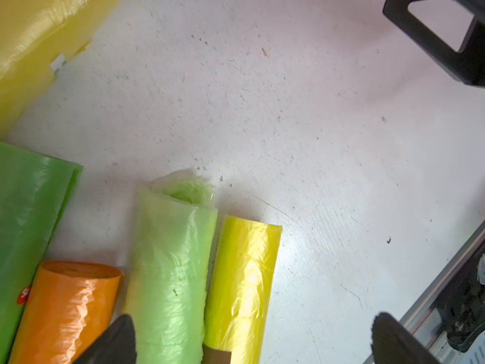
fingertip distance (the thin yellow roll @ (238, 273)) = 9.6 cm
the light green roll @ (168, 283) lateral side relative to the gripper = Left
the light green roll @ (168, 283) depth along approach from the jaw tips = 5.5 cm
